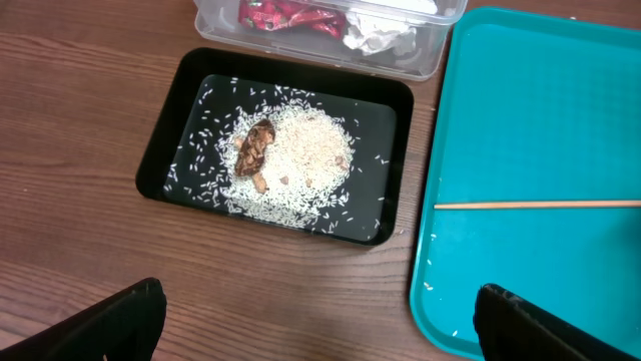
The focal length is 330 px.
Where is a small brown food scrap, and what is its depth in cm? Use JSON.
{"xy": [261, 134], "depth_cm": 36.8}
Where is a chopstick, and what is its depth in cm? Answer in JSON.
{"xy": [539, 204], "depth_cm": 35.2}
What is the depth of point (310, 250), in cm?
34.7
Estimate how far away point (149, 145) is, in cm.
34.8
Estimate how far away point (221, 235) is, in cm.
35.4
